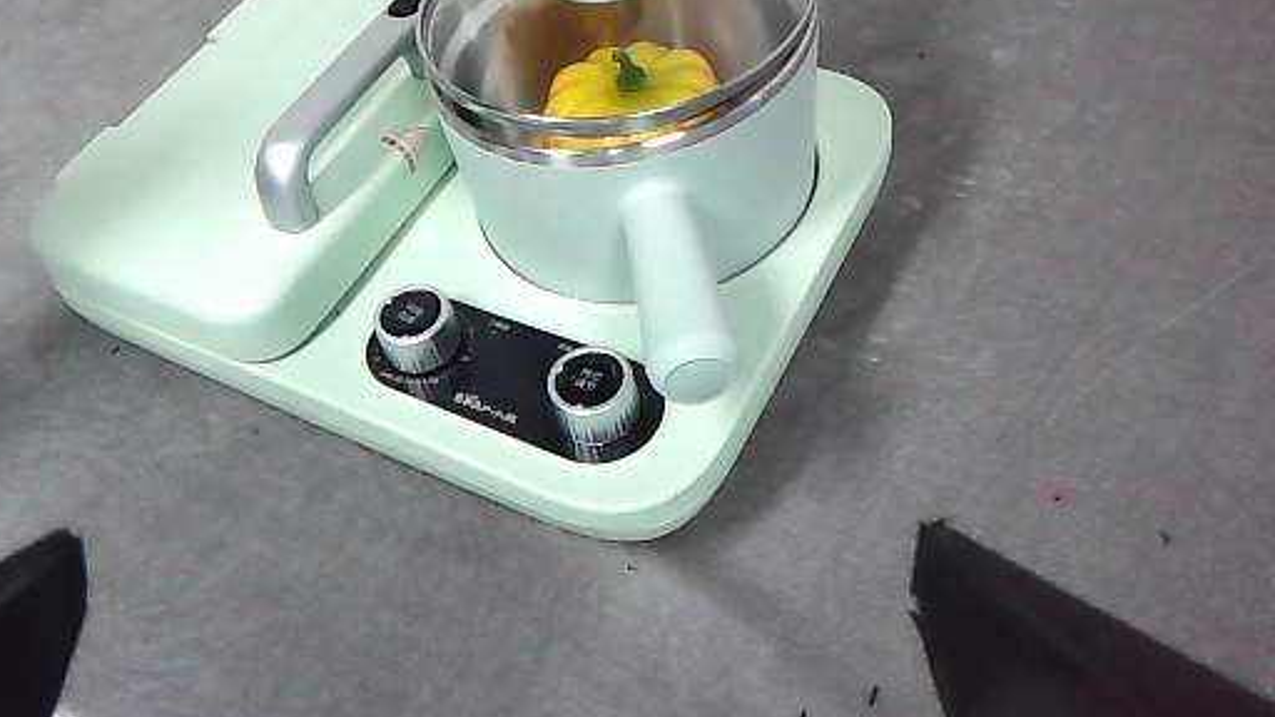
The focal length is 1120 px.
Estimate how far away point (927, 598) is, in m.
0.118
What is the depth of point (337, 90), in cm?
50.1
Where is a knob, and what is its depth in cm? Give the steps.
Position in the image: (419, 329)
Endpoints: (399, 293), (436, 366)
Span in the image = √((436 - 399)² + (366 - 293)²) = 82 px
True span ≈ 3.5 cm
Distance from the camera = focal length · true span / span in the image = 1120 · 3.5 / 82 = 47.8 cm
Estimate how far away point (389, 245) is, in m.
0.526
